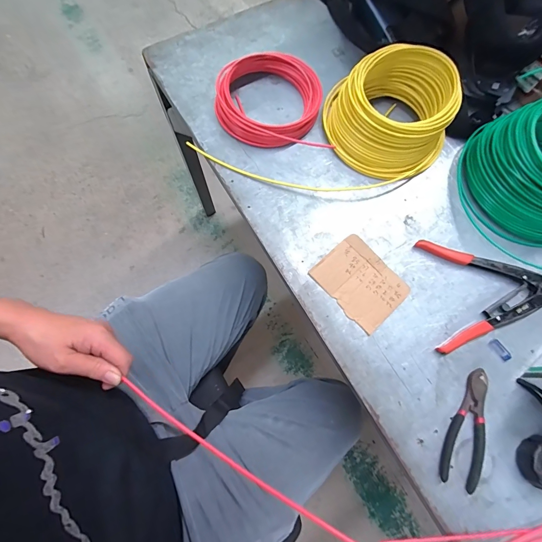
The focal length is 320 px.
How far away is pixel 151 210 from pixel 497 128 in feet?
3.424

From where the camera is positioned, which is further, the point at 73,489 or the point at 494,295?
the point at 494,295

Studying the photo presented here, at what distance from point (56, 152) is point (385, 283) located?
132.4cm

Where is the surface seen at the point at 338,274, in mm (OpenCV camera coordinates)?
(106, 6, 510)

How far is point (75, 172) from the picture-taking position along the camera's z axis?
116.8 centimetres

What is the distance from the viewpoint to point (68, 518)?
26.7 cm

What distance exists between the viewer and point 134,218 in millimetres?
1174

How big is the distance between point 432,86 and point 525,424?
556 millimetres

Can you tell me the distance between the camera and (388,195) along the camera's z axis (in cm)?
55.9

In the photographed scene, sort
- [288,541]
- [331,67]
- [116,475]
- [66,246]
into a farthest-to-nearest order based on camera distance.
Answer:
[66,246] > [331,67] > [288,541] > [116,475]

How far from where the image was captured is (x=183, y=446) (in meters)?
0.468

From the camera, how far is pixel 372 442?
1.001 meters

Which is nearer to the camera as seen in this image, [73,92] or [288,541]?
[288,541]

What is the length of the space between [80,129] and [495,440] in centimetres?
153.2

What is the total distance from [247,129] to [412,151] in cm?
28.1

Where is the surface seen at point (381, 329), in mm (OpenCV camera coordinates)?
(168, 89, 488)

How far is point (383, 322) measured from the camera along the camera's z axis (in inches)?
19.34

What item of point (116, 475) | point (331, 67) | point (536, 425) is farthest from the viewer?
point (331, 67)

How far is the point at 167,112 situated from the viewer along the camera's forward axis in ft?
2.344

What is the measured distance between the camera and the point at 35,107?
120.7 cm

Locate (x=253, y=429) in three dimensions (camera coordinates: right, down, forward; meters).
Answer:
(-0.030, 0.268, 0.545)

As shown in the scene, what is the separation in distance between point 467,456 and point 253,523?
32.3 cm
